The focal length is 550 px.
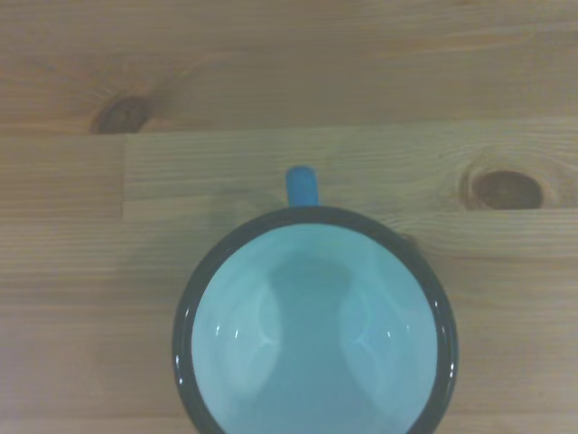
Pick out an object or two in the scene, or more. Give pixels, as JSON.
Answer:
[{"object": "handle", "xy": [302, 185]}]

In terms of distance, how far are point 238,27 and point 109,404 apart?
0.648 feet

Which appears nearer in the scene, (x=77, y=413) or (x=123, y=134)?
(x=77, y=413)

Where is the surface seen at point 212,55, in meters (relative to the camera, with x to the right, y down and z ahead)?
(-0.039, -0.086, 0.291)

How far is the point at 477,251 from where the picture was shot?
26.1 cm

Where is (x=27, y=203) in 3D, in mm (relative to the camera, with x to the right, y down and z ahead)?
(-130, -8, 279)

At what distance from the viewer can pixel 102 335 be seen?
0.862 ft

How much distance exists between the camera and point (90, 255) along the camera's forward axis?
0.892 ft

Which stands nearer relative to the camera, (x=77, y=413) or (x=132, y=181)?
(x=77, y=413)

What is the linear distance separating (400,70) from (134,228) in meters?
0.15

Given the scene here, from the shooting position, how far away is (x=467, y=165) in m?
0.27

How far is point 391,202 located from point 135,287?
13.0cm

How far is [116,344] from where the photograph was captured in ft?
0.86

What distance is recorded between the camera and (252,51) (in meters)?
0.29

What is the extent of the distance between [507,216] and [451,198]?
0.088 feet

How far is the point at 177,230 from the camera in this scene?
0.27 m

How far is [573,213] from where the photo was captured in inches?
10.32

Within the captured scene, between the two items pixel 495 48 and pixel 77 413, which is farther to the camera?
pixel 495 48
